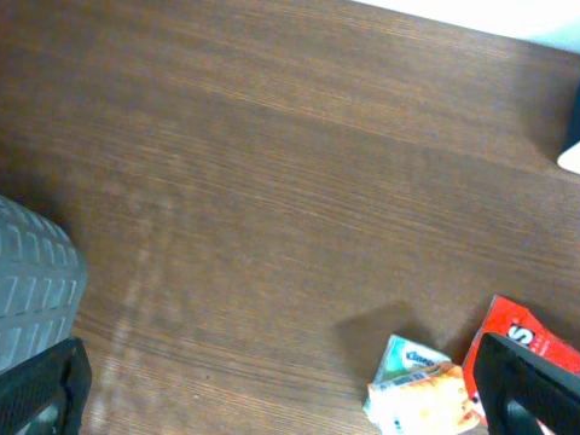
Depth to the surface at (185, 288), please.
15.0 inches
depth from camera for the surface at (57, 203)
15.6 inches
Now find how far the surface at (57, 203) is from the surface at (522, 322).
18.5 inches
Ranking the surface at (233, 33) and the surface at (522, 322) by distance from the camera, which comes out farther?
the surface at (233, 33)
